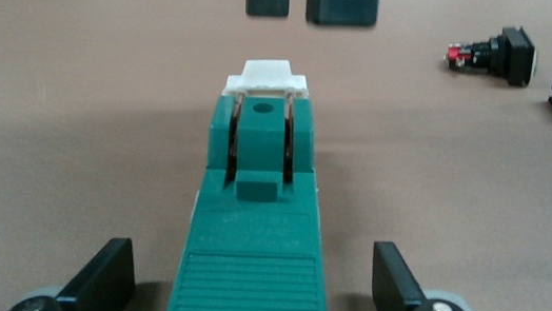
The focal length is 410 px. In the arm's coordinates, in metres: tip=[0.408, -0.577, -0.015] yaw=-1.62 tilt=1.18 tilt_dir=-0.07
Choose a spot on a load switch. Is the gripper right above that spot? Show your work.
Load switch: at (257, 241)
Going straight down, the gripper lands at: (252, 264)
Gap right in the image ≈ 0.002 m
Gap up in the image ≈ -0.023 m (measured parallel to the ground, though from here the point appears above the landing spot)
Image right, in the arm's axes = (cos(yaw), sin(yaw)) = (cos(-1.62), sin(-1.62)) = (-0.049, -0.999)
Image up, in the arm's axes = (-sin(yaw), cos(yaw)) = (0.999, -0.049)
Move = gap right × image right + gap up × image up = 0.002 × (-0.049, -0.999) + (-0.023) × (0.999, -0.049) = (-0.023, -0.001) m
Goal = tip + move = (0.408, -0.577) + (-0.023, -0.001) = (0.385, -0.578) m
Length of the move = √((-0.023)² + (-0.001)²) = 0.023 m
Lined up (within 0.02 m)? 0.023 ≥ 0.02, so no
